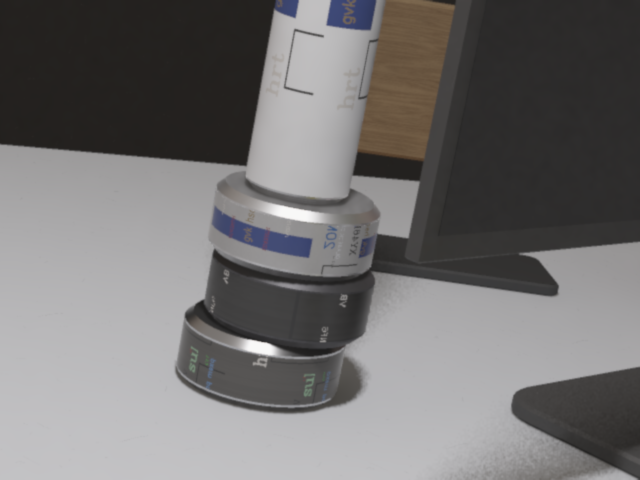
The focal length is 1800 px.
**The can at column 293, row 232 or the point at column 510, row 0, farther from camera? Format: JSON**
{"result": "can at column 293, row 232"}

**How far back from the lens is the point at column 567, row 259 (millimetres)? Format: JSON**
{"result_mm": 1319}

**Depth reading at the point at column 334, row 243 (millimetres)? Format: JSON**
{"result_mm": 884}

**How much further from the camera does the point at column 203, row 178 appear to be than the point at column 44, row 418 (millimetres)? Format: JSON**
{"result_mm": 515}

**Which has more distance from the camera: the point at column 464, row 22 or the point at column 232, row 281? Format: JSON**
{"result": "point at column 232, row 281"}

